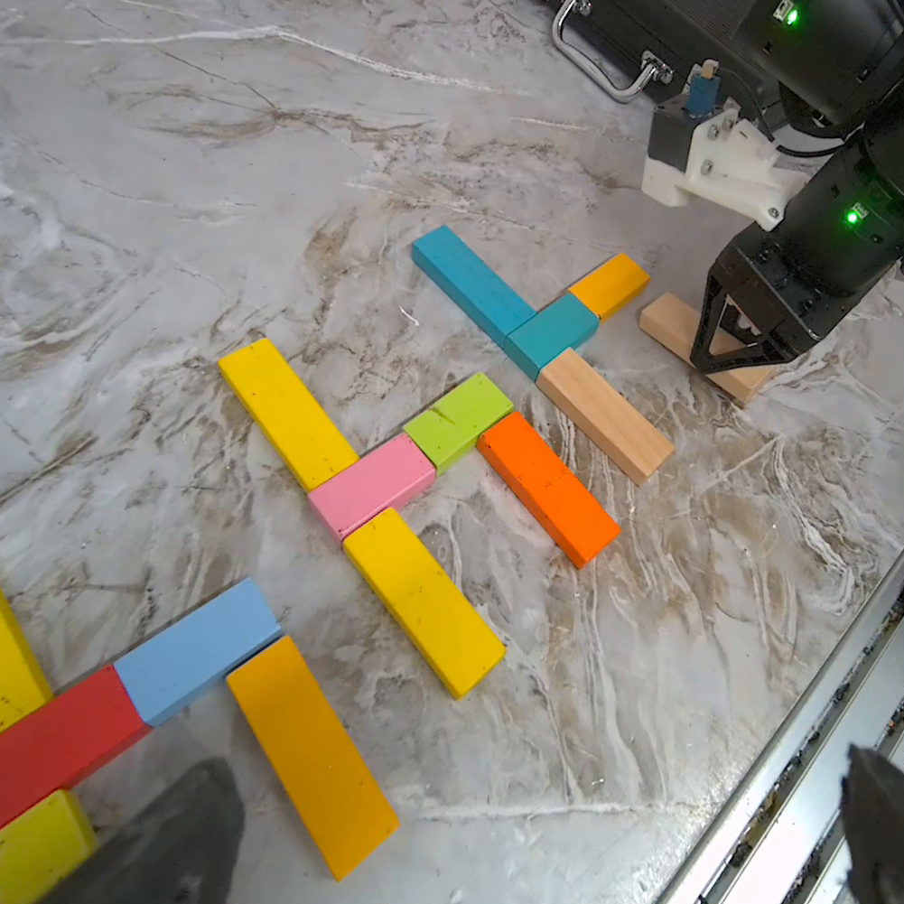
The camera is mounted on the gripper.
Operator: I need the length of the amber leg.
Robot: 3.5 in
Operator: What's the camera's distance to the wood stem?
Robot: 14.5 in
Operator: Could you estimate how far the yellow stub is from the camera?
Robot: 8.6 in
